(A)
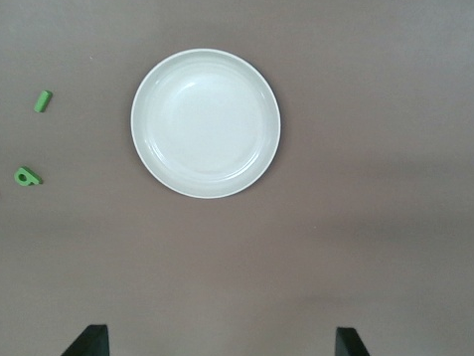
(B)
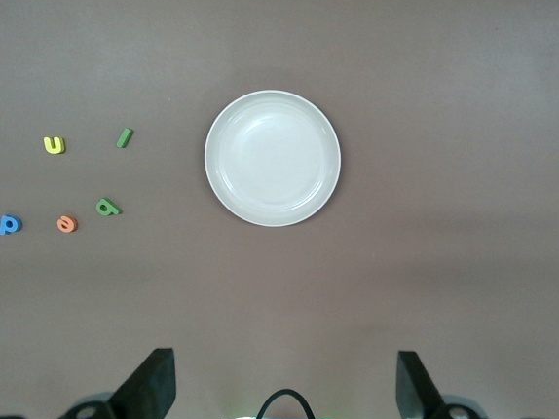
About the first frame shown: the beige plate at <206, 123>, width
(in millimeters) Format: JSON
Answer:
{"answer_mm": 201}
